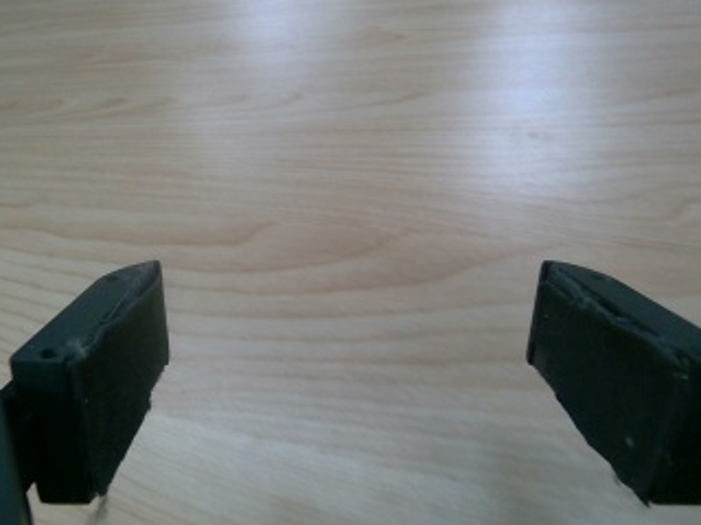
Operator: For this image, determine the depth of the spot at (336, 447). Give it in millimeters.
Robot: 133 mm
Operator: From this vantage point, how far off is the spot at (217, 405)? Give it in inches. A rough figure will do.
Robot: 6 in
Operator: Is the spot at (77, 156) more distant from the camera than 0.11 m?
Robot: yes
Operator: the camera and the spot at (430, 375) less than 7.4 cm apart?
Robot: no
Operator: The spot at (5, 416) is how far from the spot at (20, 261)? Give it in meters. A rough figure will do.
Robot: 0.18 m
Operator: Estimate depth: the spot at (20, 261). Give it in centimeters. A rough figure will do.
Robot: 20 cm
